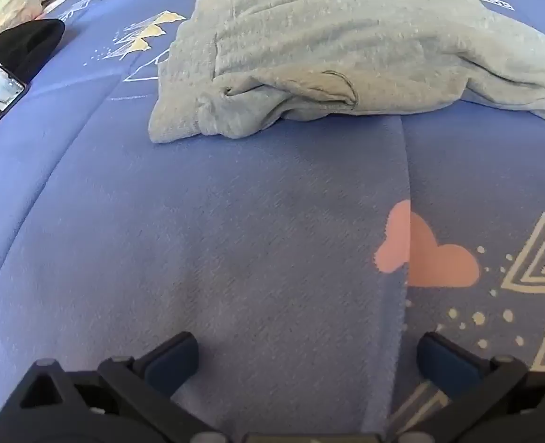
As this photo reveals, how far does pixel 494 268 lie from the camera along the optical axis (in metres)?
0.152

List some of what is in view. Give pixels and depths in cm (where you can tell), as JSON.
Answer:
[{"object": "black cloth", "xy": [21, 44]}, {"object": "blue printed bedspread", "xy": [208, 238], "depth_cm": 18.1}]

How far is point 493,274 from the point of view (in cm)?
15.0

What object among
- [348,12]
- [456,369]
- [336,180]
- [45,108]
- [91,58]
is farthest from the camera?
[91,58]

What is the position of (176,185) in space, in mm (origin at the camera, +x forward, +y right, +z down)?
(207, -58, -22)

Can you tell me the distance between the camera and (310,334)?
0.143m

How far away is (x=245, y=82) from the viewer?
21.0 cm

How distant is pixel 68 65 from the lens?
366 mm

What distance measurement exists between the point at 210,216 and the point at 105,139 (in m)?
0.130

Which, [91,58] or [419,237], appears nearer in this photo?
[419,237]

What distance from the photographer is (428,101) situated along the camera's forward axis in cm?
20.6

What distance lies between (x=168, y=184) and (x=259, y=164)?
0.184 feet

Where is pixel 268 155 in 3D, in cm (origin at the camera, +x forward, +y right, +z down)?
(21.4, -0.3, -4.1)

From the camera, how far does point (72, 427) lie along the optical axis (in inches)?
2.18

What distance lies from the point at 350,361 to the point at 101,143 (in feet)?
0.757

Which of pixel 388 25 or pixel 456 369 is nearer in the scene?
pixel 456 369

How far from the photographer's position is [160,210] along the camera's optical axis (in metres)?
0.196

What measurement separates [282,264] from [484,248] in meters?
0.106
